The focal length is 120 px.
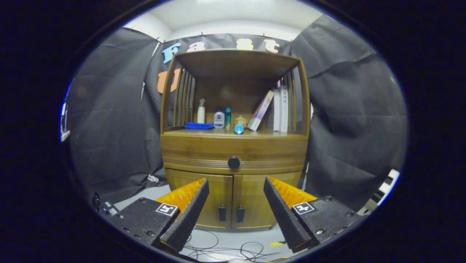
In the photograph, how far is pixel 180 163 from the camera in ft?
1.251

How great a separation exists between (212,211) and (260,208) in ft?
0.674

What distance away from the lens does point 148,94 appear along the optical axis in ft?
2.971

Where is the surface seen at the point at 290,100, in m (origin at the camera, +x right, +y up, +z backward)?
(0.265, 0.199, -0.516)

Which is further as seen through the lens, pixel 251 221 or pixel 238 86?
pixel 238 86

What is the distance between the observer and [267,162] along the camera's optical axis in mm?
389

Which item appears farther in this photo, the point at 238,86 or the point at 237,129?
the point at 238,86

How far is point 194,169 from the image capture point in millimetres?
384

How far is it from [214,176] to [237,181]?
8.3 cm

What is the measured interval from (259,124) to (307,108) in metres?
0.384

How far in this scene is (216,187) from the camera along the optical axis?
393 mm

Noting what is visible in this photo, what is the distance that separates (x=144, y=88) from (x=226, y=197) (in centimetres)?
135.4

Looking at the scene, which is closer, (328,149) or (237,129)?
(237,129)

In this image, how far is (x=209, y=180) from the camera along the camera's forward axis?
38.8cm

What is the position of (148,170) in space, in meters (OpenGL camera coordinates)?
(-0.980, -0.429, -1.009)

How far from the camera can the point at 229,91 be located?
700 millimetres

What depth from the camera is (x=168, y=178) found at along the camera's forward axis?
391 mm
